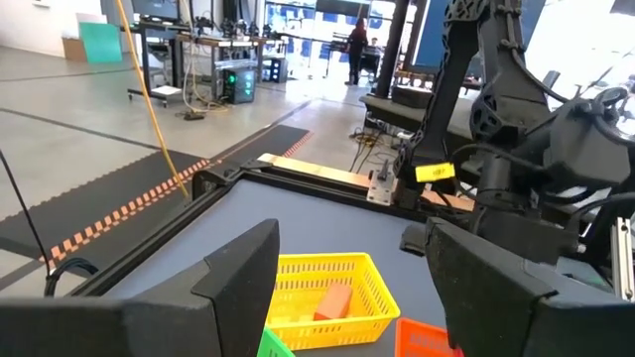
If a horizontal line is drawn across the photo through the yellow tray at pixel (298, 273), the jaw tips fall above it.
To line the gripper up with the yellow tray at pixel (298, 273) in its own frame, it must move 20.8 cm down.
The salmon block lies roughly 31.4 cm from the fingertips.
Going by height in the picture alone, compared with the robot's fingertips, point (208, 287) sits lower.
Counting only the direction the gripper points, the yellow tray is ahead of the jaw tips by 26.8 cm.
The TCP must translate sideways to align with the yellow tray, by 4.1 cm to the left.
